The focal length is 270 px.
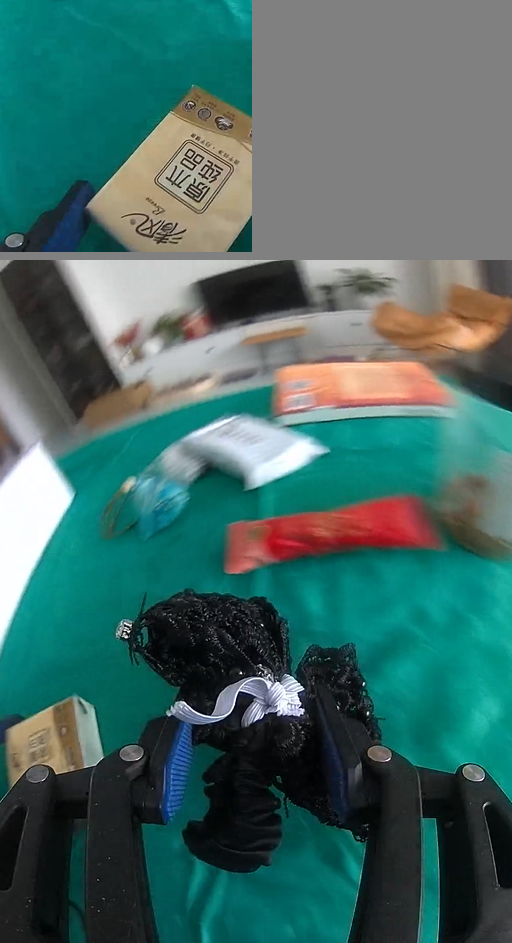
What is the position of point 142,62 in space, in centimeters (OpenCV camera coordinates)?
(0.9, -3.9, 16.5)

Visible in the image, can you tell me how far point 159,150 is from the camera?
10.7 centimetres

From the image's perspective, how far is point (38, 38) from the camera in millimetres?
206

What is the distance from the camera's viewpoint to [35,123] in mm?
165

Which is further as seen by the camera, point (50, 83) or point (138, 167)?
point (50, 83)

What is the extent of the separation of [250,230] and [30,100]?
0.150 metres

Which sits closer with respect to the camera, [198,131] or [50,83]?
[198,131]

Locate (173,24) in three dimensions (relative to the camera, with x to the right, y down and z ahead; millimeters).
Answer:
(30, -68, 174)

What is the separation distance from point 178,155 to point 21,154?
0.100 meters

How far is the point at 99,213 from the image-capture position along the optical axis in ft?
0.339

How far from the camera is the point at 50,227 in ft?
0.284

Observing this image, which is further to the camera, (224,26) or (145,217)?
(224,26)

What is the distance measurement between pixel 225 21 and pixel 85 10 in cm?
11.2

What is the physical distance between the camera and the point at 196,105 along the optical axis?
0.113 meters

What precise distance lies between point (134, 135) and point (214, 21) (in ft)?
0.313

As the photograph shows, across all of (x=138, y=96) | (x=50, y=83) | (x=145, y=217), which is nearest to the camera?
(x=145, y=217)

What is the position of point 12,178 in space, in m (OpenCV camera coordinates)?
(-0.069, 0.031, 0.151)

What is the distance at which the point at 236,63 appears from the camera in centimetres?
14.7

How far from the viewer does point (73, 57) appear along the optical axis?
18.3 centimetres

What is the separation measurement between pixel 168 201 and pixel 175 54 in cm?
9.7

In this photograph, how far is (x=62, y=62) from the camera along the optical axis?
0.603 feet

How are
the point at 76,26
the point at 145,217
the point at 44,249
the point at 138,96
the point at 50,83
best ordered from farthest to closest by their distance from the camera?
the point at 76,26 → the point at 50,83 → the point at 138,96 → the point at 145,217 → the point at 44,249

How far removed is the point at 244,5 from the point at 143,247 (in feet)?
0.552
